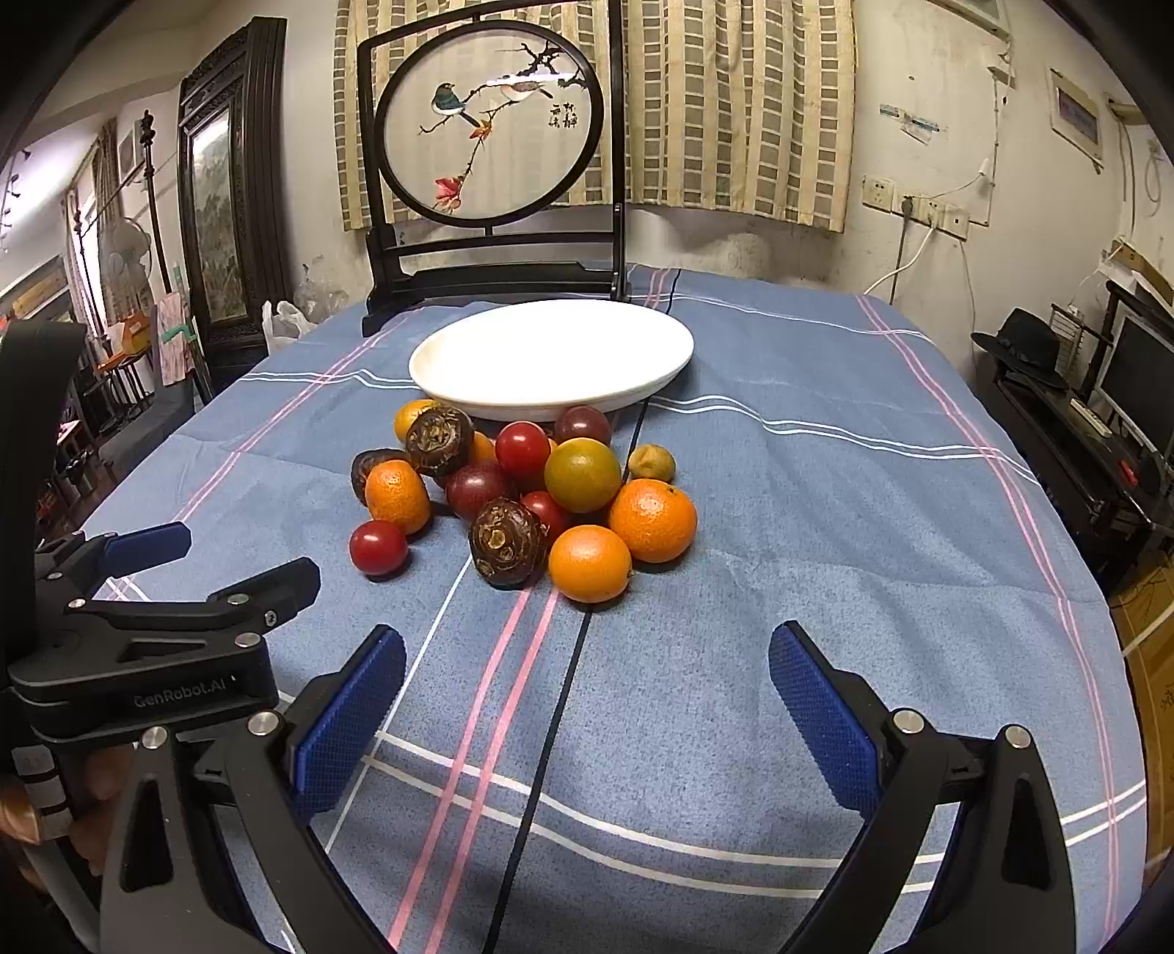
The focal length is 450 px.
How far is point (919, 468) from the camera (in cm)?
28.4
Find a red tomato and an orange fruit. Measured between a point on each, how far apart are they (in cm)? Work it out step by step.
Red tomato: at (376, 544), depth ≈ 21.7 cm
Orange fruit: at (654, 518), depth ≈ 21.5 cm
Difference across the image ≈ 14.3 cm
Depth difference = 21.7 − 21.5 = 0.2 cm
Distance = √(difference across the image² + depth difference²) = √(14.3² + 0.2²) = 14.3 cm
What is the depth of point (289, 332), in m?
1.071
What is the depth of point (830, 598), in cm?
20.6
